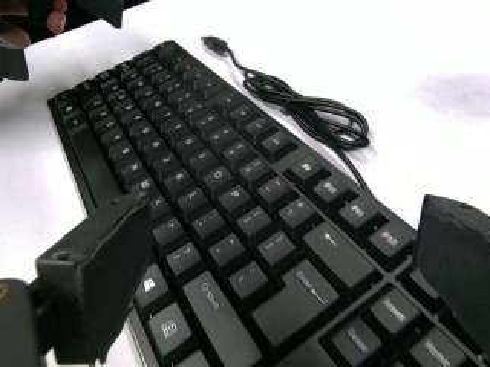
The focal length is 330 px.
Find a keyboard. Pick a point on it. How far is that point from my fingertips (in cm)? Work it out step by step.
Where the fingertips would meet: pixel (275, 209), depth ≈ 11.2 cm
Keyboard: pixel (284, 285), depth ≈ 14.2 cm
Ahead = object depth - fingertip depth = 14.2 - 11.2 = 3.0 cm
Right of the fingertips ≈ 0.6 cm
Down from the fingertips ≈ 3.5 cm
Total distance = √(ahead² + right² + down²) = √(3.0² + 0.6² + 3.5²) = 4.6 cm
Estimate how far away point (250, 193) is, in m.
0.181
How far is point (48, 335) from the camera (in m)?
0.060
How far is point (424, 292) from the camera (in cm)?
12.8
